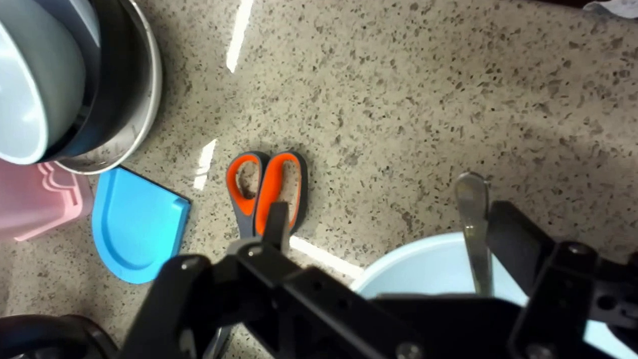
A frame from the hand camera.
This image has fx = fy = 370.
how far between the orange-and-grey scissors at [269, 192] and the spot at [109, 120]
14.8 cm
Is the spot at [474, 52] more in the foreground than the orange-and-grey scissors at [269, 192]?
yes
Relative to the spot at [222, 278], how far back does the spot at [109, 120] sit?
19.6 cm
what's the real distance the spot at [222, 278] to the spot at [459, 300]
6.8 cm
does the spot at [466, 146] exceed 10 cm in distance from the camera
yes
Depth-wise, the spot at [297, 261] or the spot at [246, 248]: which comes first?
the spot at [246, 248]
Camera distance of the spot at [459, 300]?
9.6 cm
